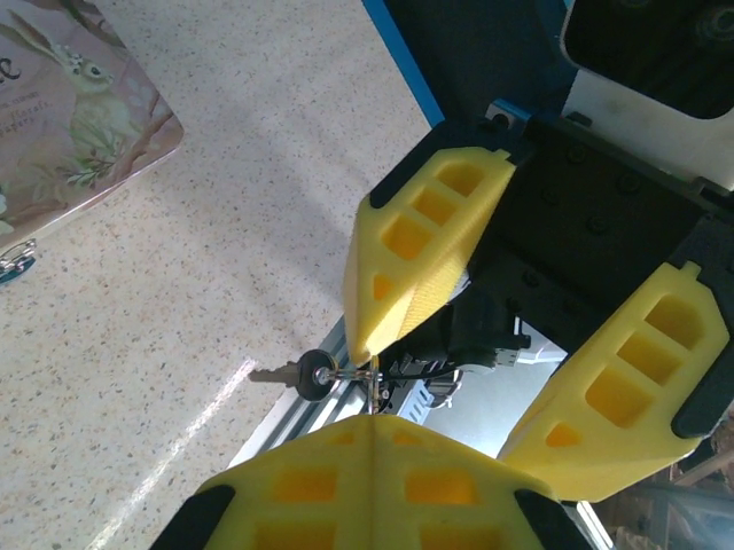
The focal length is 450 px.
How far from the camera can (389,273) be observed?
4.32 inches

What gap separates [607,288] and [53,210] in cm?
25.9

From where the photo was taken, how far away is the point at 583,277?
14.2cm

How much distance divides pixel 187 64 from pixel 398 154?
0.28 meters

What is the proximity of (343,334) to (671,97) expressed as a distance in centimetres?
39.0

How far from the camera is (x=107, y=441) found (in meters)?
0.31

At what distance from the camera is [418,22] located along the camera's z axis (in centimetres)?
61.7

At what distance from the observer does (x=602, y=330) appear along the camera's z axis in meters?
0.10

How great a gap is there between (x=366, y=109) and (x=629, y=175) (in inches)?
18.42

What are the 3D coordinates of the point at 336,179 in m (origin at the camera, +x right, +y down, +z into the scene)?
(-0.034, -0.105, 0.495)

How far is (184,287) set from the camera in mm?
359

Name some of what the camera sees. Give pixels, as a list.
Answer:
- key [299,375]

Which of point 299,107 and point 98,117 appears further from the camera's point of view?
point 299,107

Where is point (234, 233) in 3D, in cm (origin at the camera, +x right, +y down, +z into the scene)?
(-11.8, -3.7, 39.7)

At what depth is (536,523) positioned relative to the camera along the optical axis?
0.181 ft

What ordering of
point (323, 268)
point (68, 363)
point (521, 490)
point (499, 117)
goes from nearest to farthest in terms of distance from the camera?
1. point (521, 490)
2. point (499, 117)
3. point (68, 363)
4. point (323, 268)

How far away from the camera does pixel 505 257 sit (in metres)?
0.16

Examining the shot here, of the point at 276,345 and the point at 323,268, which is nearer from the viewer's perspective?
the point at 276,345
